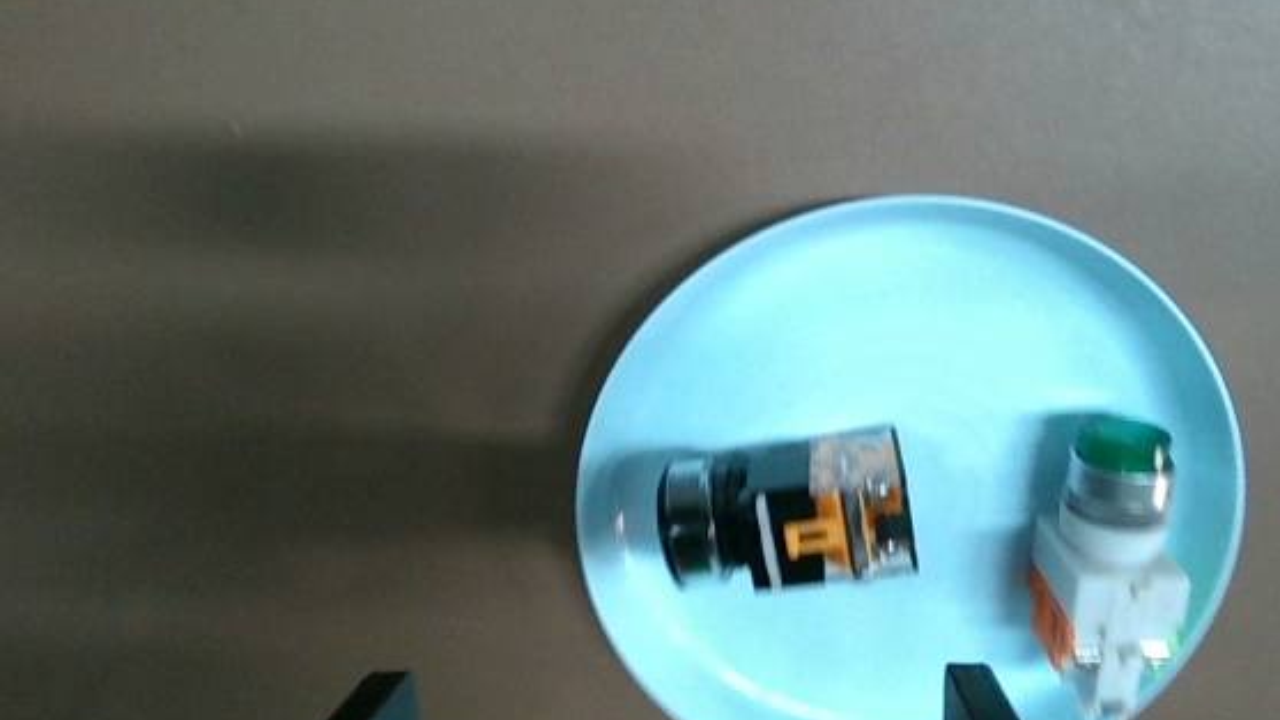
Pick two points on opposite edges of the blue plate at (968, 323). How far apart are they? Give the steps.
Physical size: about 18.4 cm
Opposite edges: (588, 587), (1228, 401)
Size in pixels = sqrt((1228 - 588)^2 + (587 - 401)^2) = 666 px
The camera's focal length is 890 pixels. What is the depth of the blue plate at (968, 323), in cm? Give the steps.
Distance = focal length * physical size / size in pixels = 890 * 18.4 / 666 = 24.6 cm
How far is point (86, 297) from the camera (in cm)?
25.2
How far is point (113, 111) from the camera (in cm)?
23.7
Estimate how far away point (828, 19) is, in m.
0.23
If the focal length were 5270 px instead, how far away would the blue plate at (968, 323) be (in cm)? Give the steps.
Distance = focal length * physical size / size in pixels = 5270 * 18.4 / 666 = 145.6 cm
